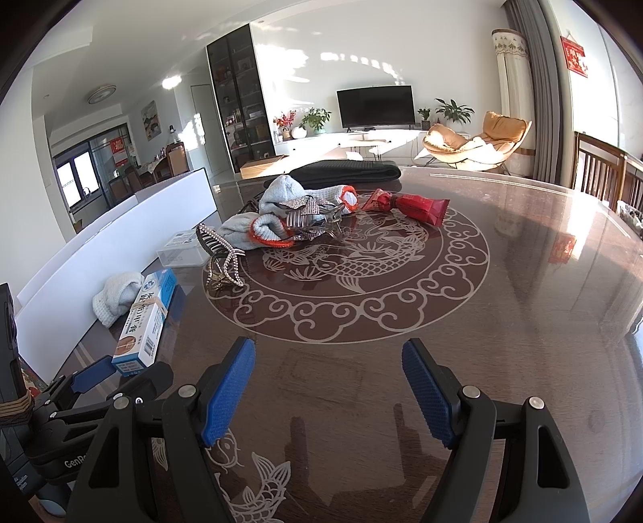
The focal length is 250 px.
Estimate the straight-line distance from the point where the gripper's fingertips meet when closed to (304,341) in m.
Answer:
0.062

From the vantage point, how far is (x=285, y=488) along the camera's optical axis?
0.100m

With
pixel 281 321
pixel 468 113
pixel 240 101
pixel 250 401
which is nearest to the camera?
pixel 250 401

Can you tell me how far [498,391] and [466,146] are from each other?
1.759m

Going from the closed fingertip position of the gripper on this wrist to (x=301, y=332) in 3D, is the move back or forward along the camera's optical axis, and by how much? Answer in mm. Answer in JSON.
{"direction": "forward", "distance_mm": 66}

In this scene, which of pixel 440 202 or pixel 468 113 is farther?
pixel 468 113

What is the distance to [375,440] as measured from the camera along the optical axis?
0.118 meters

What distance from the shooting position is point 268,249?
0.315m

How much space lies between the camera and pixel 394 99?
2242 millimetres

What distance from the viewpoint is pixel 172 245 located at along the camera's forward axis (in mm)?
310

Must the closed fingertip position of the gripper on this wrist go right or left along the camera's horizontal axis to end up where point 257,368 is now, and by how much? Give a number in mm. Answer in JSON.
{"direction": "left", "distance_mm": 52}

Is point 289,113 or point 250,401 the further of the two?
point 289,113

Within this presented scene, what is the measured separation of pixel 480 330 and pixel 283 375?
15.3 cm

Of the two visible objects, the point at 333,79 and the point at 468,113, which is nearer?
the point at 468,113

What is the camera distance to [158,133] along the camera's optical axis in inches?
138.52

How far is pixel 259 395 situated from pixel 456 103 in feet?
10.353

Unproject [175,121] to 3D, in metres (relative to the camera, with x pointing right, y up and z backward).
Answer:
(-2.794, 2.883, -3.306)

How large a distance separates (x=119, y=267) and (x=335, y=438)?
0.389 metres

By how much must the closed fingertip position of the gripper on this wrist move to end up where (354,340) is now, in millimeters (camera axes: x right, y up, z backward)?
(20, -11, -51)

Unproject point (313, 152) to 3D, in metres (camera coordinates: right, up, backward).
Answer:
(-0.154, 1.542, -2.810)

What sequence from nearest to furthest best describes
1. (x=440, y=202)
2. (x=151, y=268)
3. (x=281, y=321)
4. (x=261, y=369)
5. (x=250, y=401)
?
(x=250, y=401) < (x=261, y=369) < (x=281, y=321) < (x=440, y=202) < (x=151, y=268)

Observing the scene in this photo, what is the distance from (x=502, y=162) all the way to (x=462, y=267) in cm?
190.0

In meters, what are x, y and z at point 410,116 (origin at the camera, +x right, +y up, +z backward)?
(0.969, 1.840, -2.295)

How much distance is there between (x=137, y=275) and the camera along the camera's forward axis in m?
0.254

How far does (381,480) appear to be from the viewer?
98mm

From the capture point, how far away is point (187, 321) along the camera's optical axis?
225 millimetres

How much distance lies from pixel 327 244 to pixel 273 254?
68mm
